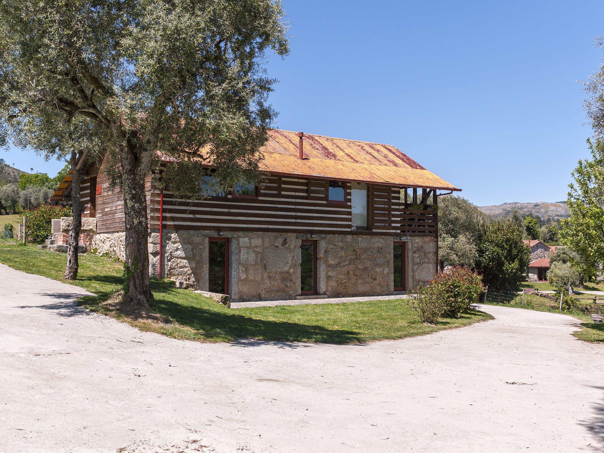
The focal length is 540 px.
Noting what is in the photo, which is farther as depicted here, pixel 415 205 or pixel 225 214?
pixel 415 205

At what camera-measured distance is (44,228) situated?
91.1ft

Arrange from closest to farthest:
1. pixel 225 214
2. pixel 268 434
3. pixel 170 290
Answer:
1. pixel 268 434
2. pixel 170 290
3. pixel 225 214

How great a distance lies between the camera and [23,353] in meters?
8.58

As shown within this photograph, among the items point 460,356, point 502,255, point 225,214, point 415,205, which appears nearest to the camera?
point 460,356

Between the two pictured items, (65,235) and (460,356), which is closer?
(460,356)

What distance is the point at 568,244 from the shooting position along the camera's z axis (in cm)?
2140

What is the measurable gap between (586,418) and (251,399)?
15.0 ft

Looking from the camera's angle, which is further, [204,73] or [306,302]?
[306,302]

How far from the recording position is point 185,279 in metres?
21.2

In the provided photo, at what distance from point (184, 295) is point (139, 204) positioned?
576 cm

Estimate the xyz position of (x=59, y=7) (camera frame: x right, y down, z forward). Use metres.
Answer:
(-5.22, -4.74, 12.03)

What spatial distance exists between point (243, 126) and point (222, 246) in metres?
11.0

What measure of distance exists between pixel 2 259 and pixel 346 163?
15337 millimetres

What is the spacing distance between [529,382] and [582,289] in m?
64.1

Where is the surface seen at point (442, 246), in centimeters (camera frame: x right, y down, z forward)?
(1045, 145, 3899)

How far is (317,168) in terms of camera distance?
967 inches

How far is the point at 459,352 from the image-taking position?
12.2 m

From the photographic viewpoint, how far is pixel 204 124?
1201 cm

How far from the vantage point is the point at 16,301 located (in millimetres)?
12784

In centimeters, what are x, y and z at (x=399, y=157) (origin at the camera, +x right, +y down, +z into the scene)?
(575, -406, 3095)

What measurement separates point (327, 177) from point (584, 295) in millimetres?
45208

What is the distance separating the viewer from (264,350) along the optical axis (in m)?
11.3
